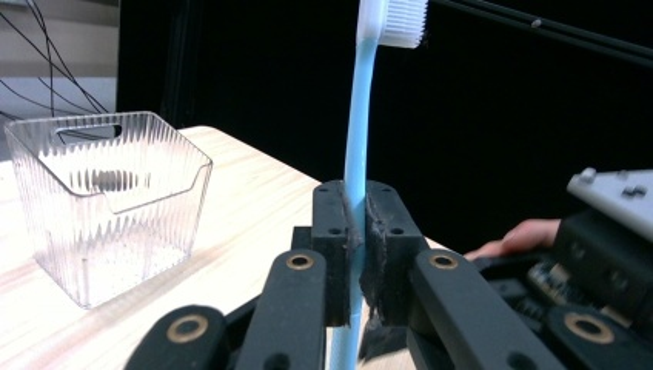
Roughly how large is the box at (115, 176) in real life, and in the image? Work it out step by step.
Real size ≈ 14.2 cm
Edges: (101, 114), (139, 282)
Size in the image = √((139 − 101)² + (282 − 114)²) = 172 px
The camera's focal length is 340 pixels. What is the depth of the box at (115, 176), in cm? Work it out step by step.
Distance from the camera = focal length × real size / size in the image = 340 × 14.2 / 172 = 28.1 cm
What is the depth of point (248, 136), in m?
1.10
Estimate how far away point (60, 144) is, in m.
0.25
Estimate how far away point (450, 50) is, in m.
0.76
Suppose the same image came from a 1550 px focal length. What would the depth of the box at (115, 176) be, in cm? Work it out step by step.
Distance from the camera = focal length × real size / size in the image = 1550 × 14.2 / 172 = 128.0 cm
